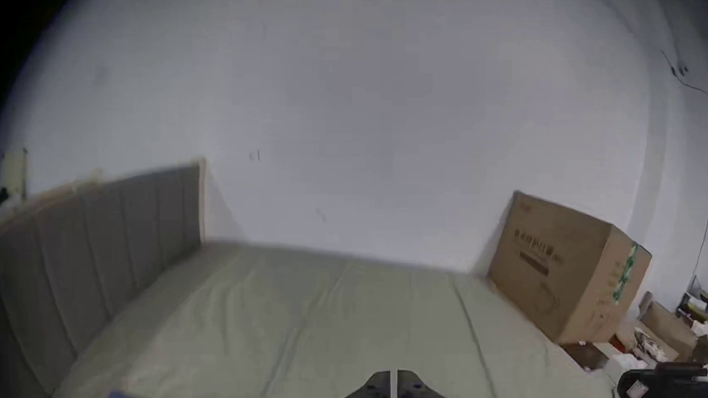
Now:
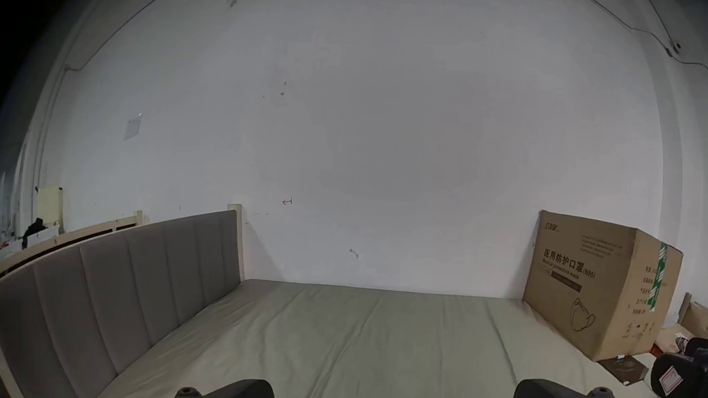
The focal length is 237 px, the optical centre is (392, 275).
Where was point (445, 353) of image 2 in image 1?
[412, 326]
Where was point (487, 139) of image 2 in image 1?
[471, 114]
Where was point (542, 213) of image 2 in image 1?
[516, 193]
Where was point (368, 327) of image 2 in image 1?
[333, 296]
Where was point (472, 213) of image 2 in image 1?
[446, 186]
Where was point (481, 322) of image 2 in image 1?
[447, 296]
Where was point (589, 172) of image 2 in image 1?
[568, 162]
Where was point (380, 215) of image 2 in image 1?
[351, 180]
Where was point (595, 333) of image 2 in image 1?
[559, 318]
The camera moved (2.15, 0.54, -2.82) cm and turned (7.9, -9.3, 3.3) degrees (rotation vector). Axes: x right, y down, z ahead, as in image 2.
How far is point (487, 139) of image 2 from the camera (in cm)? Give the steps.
In image 1: (471, 114)
Lens distortion: too large to triangulate
Estimated depth ≈ 95.0 cm
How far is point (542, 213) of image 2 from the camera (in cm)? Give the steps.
In image 1: (516, 193)
Lens distortion: too large to triangulate
Estimated depth ≈ 106.8 cm
